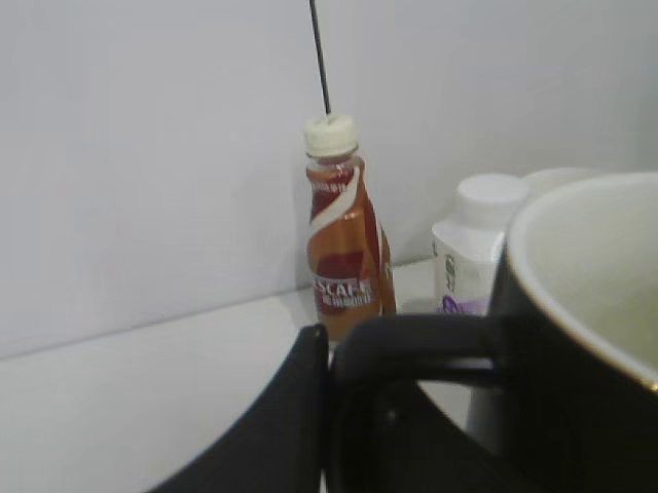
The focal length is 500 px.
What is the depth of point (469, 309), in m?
0.288
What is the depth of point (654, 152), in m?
0.472
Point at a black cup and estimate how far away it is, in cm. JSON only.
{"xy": [562, 349], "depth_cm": 7.0}
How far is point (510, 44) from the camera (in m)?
0.393
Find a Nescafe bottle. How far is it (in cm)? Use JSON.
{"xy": [348, 252], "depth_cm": 31.6}
